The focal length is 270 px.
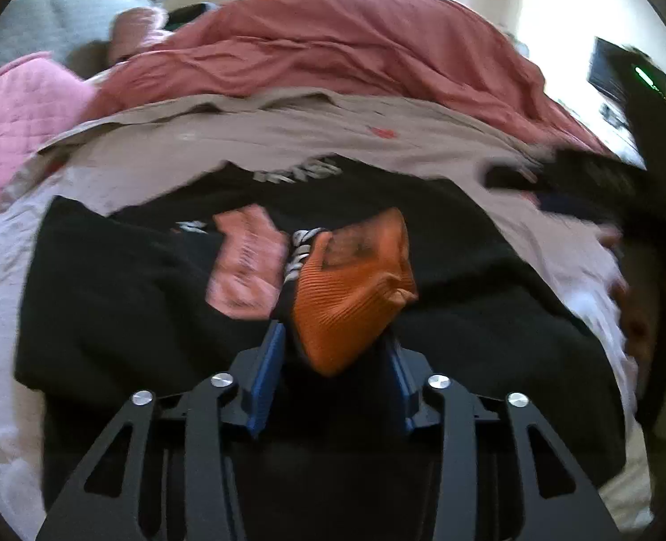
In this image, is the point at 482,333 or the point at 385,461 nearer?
the point at 385,461

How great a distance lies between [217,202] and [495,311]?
0.825 ft

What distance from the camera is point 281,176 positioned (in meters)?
0.270

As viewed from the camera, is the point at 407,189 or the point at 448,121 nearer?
the point at 407,189

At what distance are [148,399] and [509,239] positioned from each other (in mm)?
349

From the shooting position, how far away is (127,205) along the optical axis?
227 mm

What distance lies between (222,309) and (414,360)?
0.328ft

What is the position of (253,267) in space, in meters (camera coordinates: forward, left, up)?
(0.167, 0.050, 0.002)

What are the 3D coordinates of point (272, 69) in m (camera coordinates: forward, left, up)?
(0.443, 0.124, 0.411)

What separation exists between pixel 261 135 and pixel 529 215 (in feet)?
1.363

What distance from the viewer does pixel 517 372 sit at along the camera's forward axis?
134 millimetres

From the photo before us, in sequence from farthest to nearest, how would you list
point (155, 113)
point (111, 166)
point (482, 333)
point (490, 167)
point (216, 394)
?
point (155, 113) → point (111, 166) → point (482, 333) → point (490, 167) → point (216, 394)

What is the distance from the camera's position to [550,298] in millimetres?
199

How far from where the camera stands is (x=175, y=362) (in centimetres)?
11.5

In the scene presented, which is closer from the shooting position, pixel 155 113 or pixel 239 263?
pixel 239 263

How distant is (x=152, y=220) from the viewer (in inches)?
7.93

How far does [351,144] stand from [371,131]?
0.067m

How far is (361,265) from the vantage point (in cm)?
10.7

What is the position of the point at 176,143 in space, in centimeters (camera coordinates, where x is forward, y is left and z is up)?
(32.4, 22.9, 18.6)

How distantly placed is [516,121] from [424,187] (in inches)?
21.96

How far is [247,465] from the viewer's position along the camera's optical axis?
0.090 metres

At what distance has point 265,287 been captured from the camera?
0.157 metres

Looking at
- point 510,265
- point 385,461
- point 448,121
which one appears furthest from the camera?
point 448,121
